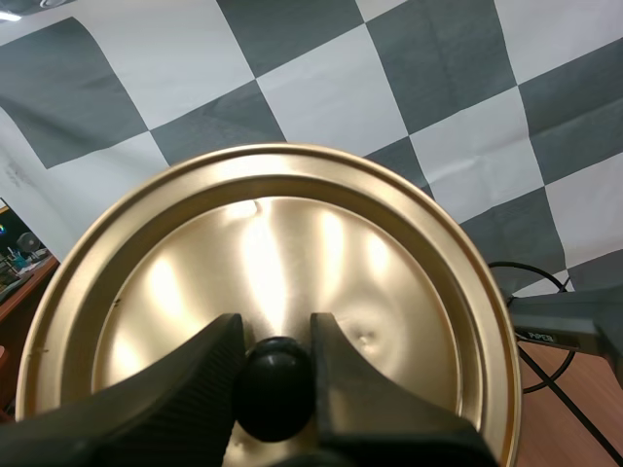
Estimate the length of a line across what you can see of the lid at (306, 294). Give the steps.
Actual size: about 16.1 cm
Endpoints: (58, 271), (506, 314)
Size in pixels = sqrt((506 - 58)^2 + (314 - 271)^2) = 450 px
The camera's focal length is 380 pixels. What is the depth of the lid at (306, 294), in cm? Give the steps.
Distance from the camera = focal length * actual size / size in pixels = 380 * 16.1 / 450 = 13.6 cm
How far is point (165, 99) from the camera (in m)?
0.501
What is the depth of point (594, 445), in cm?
46.8
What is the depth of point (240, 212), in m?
0.152
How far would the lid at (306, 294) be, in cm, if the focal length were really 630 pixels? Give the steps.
Distance from the camera = focal length * actual size / size in pixels = 630 * 16.1 / 450 = 22.5 cm
